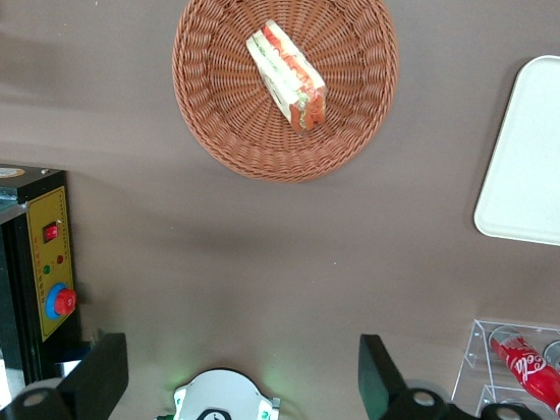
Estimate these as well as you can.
Can you tell how much farther the camera is from the basket located at (223,118) than from the sandwich located at (287,77)? No need to be exact.
Answer:
About 11 cm further away.
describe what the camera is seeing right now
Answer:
A grey surface with a sandwich in a round wicker basket, a white tray at the right, a black and yellow control box at the left, and a red bottle in a clear holder near the gripper.
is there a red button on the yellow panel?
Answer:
yes, there is
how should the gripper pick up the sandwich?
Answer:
Grip it lightly across its sides so the bread and filling don't get squashed.
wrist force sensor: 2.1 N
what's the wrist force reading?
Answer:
The wrist force sensor reads 2.1 N.
